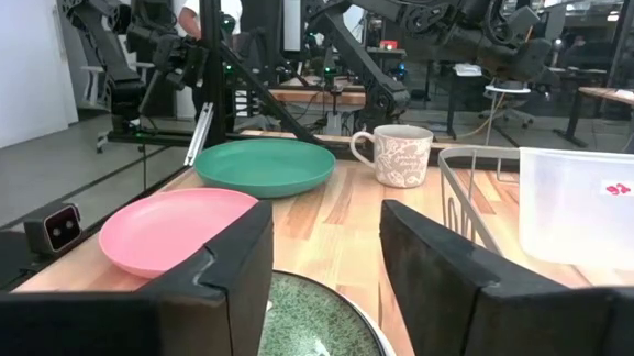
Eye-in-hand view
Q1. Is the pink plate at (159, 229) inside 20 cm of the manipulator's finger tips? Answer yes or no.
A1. No

